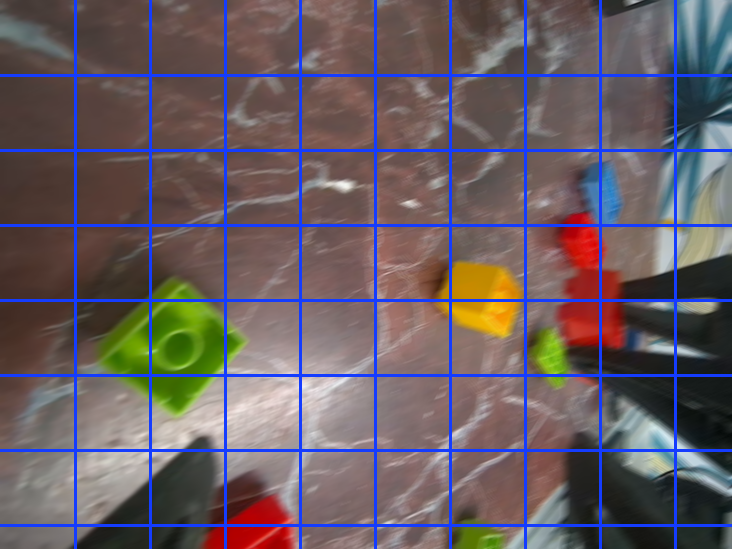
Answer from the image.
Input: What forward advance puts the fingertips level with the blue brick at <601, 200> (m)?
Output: 0.310 m
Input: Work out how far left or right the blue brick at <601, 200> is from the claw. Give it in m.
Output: 0.232 m to the right
